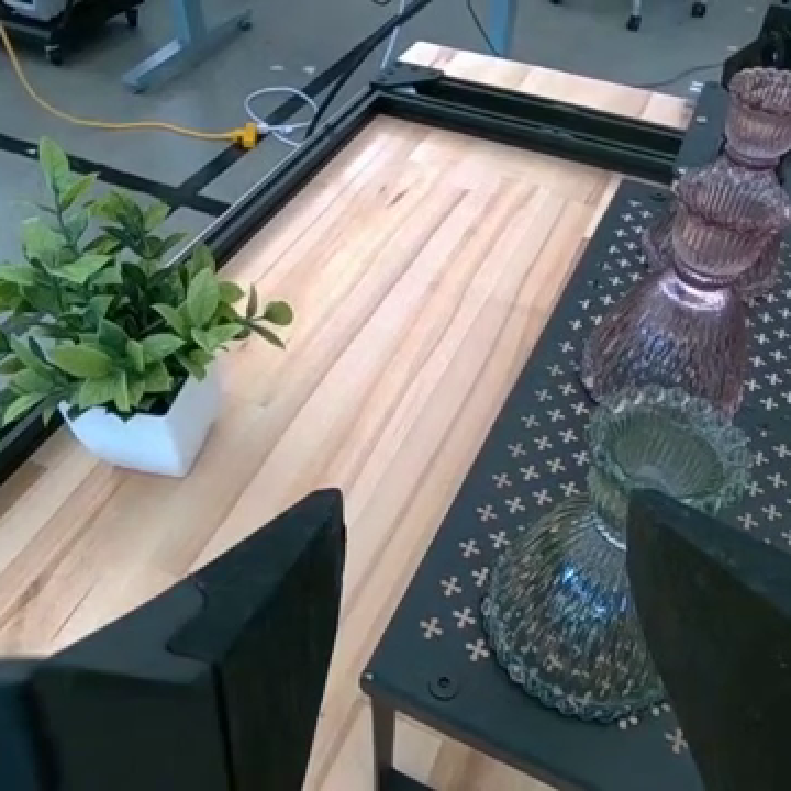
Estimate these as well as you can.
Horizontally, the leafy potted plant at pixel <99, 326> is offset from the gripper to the left.
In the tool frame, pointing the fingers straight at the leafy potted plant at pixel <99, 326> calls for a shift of 16.1 cm to the left and 2.3 cm down.
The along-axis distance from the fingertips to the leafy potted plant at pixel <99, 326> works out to 22.1 cm.
